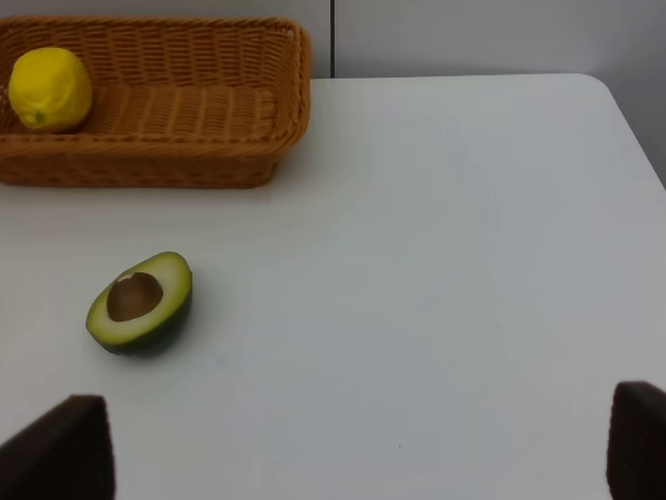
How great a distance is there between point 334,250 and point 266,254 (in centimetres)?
5.3

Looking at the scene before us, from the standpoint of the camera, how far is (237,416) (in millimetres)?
422

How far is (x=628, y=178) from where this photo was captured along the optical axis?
588 millimetres

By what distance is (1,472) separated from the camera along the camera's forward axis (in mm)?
91

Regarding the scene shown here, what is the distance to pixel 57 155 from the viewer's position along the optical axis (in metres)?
0.510

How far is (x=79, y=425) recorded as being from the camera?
106mm

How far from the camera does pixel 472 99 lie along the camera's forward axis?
669 millimetres

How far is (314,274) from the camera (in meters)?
0.503

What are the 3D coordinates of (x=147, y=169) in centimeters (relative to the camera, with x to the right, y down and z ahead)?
(-14.8, -6.4, 53.4)

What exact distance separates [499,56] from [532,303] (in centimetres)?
32.4

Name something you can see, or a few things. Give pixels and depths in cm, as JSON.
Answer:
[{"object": "avocado", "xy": [138, 301], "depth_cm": 43.0}]

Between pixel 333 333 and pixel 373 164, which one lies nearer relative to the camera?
pixel 333 333

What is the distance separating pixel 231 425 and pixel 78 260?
0.187 meters

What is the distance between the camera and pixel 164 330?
0.431 meters

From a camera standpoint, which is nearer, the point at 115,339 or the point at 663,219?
the point at 115,339

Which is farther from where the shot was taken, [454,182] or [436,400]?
[454,182]

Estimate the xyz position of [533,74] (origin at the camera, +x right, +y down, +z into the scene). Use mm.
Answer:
(211, -184, 704)

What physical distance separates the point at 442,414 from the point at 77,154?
323mm
